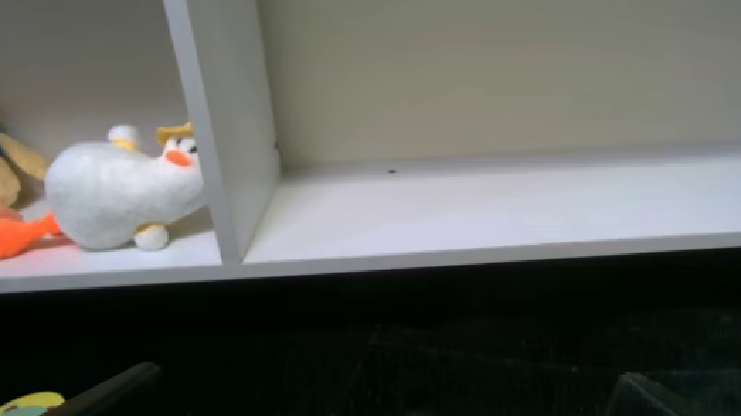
Query: tool tip to the white plush duck at 122,193, distance please
Result: The white plush duck at 122,193 is 0.288 m away.
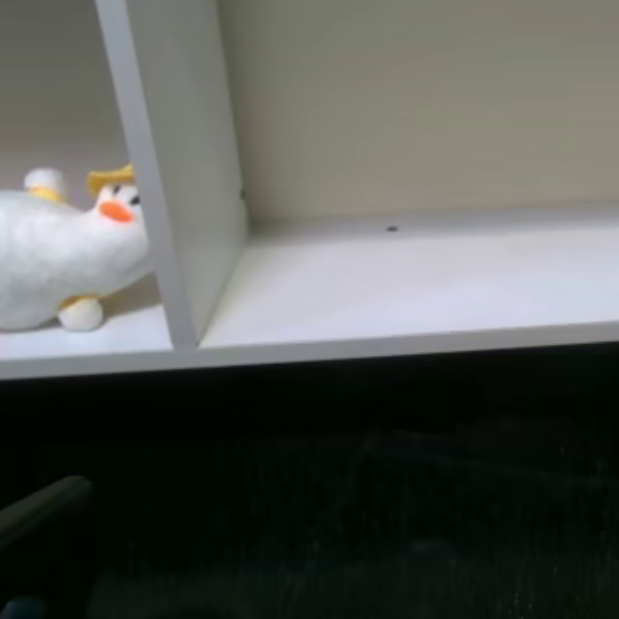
Query: tool tip to the white plush duck at 43,256, distance please
Result: The white plush duck at 43,256 is 0.289 m away.
